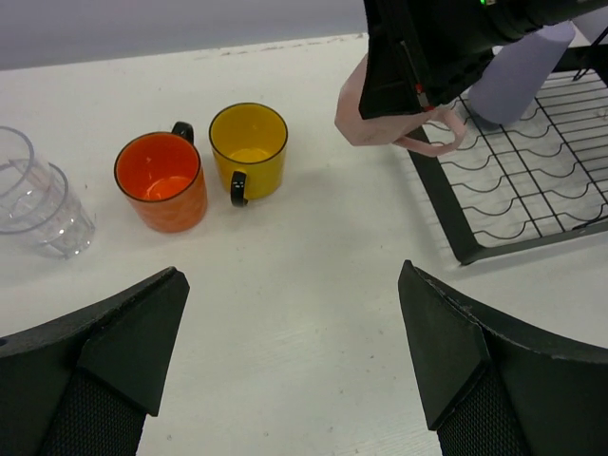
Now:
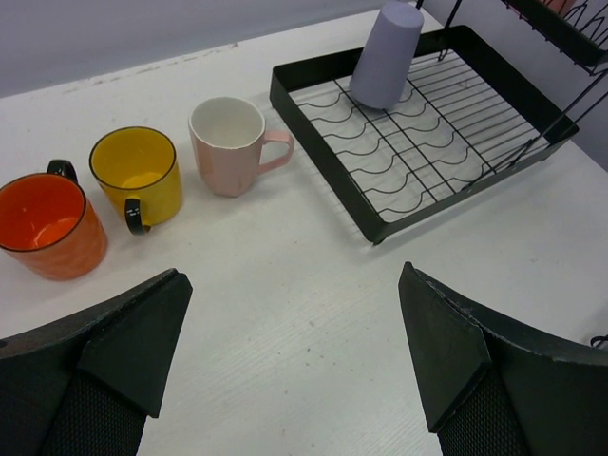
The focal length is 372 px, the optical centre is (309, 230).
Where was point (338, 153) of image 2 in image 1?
[443, 163]
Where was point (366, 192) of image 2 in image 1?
[464, 209]
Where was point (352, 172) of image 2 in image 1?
[454, 185]
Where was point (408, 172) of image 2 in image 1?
[515, 197]
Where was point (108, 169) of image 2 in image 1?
[223, 139]
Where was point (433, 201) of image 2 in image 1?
[536, 234]
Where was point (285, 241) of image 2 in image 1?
[371, 241]
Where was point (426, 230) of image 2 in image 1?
[520, 262]
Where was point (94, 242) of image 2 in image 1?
[198, 205]
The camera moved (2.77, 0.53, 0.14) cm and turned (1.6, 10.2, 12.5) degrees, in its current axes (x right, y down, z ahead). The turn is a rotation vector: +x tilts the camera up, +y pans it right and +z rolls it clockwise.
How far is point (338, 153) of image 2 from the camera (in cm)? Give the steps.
In image 1: (443, 163)
Lens distortion: small
With the camera's turn undone = (443, 163) rotated by (-1.6, -10.2, -12.5) degrees = (357, 157)
Disparity in x = 357 - 338 = 19 px
Pixels from centre = 357 - 309 = 48 px
Depth = (focal length · move right - pixels from centre · move ahead) / disparity = (372 · 2.77 - 48 · 0.14) / 19 = (1030.44 - 6.72) / 19 = 1023.72 / 19 = 53.9 cm
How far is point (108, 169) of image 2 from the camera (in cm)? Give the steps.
In image 1: (223, 139)
Lens distortion: small
With the camera's turn undone = (223, 139) rotated by (-1.6, -10.2, -12.5) degrees = (133, 174)
Disparity in x = 133 - 108 = 25 px
Pixels from centre = 133 - 309 = -176 px
Depth = (focal length · move right - pixels from centre · move ahead) / disparity = (372 · 2.77 - (-176) · 0.14) / 25 = (1030.44 - (-24.64)) / 25 = 1055.08 / 25 = 42.2 cm
